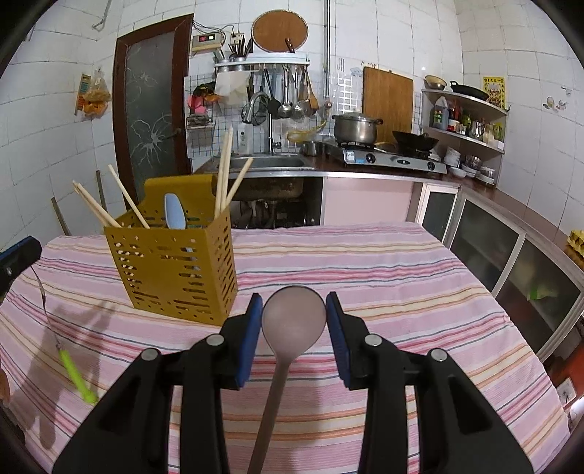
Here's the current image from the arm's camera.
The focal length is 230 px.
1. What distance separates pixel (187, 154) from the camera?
137.5 cm.
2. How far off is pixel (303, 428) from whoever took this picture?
15.0 cm.
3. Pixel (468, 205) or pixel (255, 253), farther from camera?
Pixel (468, 205).
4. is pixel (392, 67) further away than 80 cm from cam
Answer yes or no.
Yes.
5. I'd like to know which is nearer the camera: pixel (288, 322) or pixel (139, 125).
Pixel (288, 322).
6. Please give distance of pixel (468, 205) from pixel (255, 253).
133.8 cm.
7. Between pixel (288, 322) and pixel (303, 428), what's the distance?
13.4 cm.
